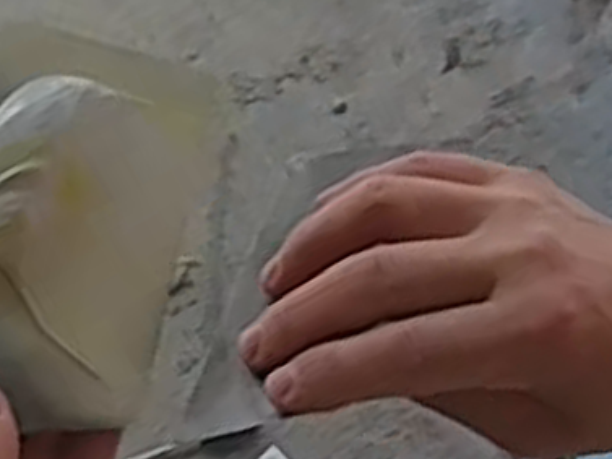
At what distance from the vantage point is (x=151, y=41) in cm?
166.8

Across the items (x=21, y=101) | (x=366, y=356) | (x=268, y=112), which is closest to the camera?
(x=366, y=356)

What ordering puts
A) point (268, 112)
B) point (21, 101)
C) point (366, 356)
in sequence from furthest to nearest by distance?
point (268, 112) > point (21, 101) > point (366, 356)

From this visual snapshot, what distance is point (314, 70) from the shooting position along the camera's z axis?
5.382 ft

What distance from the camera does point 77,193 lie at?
0.391 meters

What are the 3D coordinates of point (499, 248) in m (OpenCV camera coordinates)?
(0.058, 0.006, 0.371)

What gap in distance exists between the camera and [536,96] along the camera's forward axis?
1618mm

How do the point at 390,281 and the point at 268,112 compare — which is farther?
the point at 268,112

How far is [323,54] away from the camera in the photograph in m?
1.646

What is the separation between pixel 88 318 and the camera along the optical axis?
388mm

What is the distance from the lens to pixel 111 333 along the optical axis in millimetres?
389

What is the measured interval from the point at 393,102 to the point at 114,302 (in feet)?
3.940

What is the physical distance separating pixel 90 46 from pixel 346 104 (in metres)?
1.202

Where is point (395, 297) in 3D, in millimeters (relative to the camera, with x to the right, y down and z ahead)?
(27, 20, 369)

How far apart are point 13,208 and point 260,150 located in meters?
1.244

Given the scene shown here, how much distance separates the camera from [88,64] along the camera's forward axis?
1.363 ft

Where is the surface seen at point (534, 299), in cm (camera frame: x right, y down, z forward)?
(6.6, 2.0, 35.9)

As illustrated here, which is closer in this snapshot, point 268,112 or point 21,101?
point 21,101

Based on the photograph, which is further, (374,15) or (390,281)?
(374,15)

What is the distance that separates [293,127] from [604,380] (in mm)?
1270

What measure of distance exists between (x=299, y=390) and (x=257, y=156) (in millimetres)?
1259

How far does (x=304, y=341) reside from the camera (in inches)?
14.82

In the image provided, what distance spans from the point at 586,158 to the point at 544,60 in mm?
153
